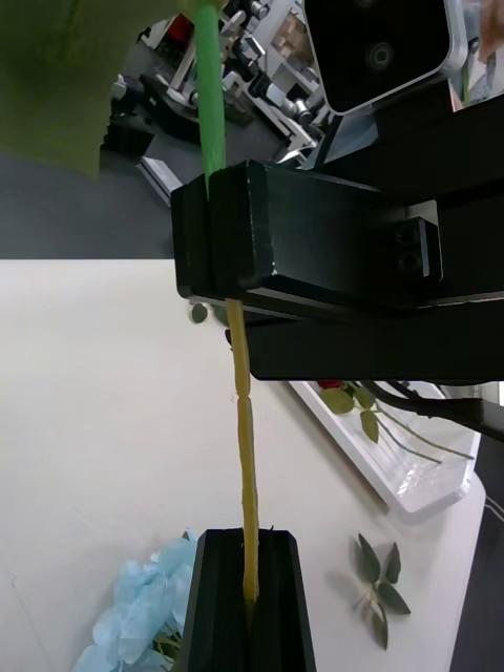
Given point (135, 243) and the blue flower at (142, 620), return the one farther from the camera.
point (135, 243)
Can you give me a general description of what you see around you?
I see a white table with pale blue artificial flowers, a loose leafy sprig and a white tray holding some stems and leaves. Black grippers are holding a long, thin stem that is green at one end and yellowish-brown further along. Beyond the table there is a grey floor with various equipment in the background.
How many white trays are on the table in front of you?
There is one white tray on the table.
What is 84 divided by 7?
It's 12.
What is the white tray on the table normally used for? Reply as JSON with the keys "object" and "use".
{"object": "white tray", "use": "holding or carrying items"}
